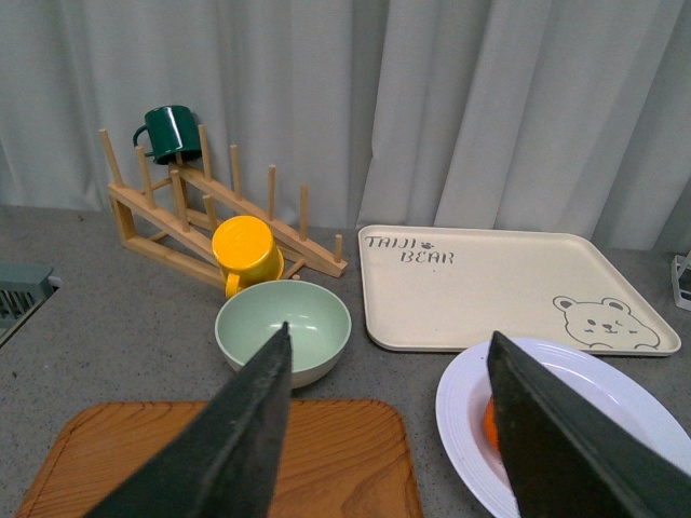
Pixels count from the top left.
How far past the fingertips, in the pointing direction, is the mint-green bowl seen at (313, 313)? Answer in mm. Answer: 320 mm.
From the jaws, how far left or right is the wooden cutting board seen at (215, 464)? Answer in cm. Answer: Left by 2.9 cm.
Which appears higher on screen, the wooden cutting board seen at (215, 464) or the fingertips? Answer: The fingertips.
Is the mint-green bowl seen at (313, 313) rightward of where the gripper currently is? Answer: Nope.
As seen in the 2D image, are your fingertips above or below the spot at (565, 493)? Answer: Above.
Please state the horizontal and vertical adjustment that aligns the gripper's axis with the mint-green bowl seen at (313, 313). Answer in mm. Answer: Left by 45 mm / down by 226 mm.
